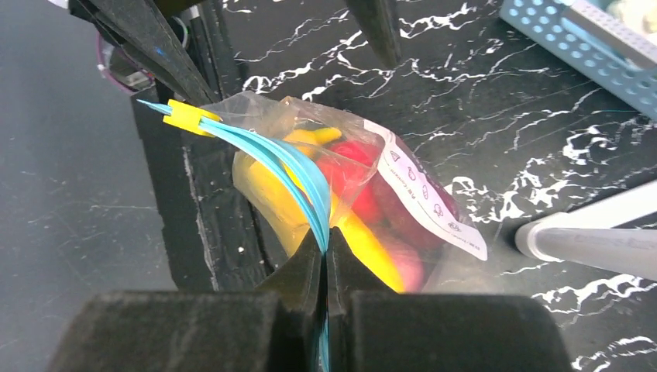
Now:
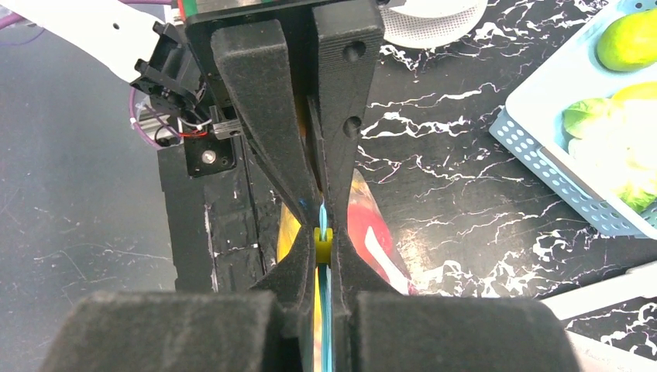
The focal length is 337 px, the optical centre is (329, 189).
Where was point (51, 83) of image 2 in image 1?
[19, 41]
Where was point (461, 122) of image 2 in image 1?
[464, 10]
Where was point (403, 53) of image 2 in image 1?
out of view
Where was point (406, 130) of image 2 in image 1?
[397, 32]
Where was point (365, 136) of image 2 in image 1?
[350, 46]
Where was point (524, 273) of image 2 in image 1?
[554, 181]
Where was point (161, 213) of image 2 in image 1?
[141, 162]
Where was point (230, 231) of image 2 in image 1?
[212, 172]
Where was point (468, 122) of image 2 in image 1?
[473, 10]
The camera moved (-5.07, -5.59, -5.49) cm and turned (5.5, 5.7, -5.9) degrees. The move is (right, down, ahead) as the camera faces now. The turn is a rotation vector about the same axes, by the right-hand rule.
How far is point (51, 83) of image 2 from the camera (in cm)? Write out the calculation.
In image 1: (19, 41)
Lens distortion: small
With the camera's turn undone = (19, 41) rotated by (-5.5, -5.7, 5.9) degrees = (-16, 32)
Disparity in x = -16 - 51 = -67 px
Pixels from centre = -16 - 329 = -345 px
Depth = (focal length · move right - pixels from centre · move ahead) / disparity = (337 · (-5.07) - (-345) · (-5.49)) / (-67) = (-1708.59 - 1894.05) / (-67) = -3602.64 / (-67) = 53.8 cm
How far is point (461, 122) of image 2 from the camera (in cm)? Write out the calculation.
In image 1: (464, 10)
Lens distortion: small
With the camera's turn undone = (464, 10) rotated by (-5.5, -5.7, 5.9) degrees = (436, 67)
Disparity in y = 67 - 122 = -55 px
Pixels from centre = 67 - 189 = -122 px
Depth = (focal length · move down - pixels from centre · move ahead) / disparity = (337 · (-5.59) - (-122) · (-5.49)) / (-55) = (-1883.83 - 669.78) / (-55) = -2553.61 / (-55) = 46.4 cm
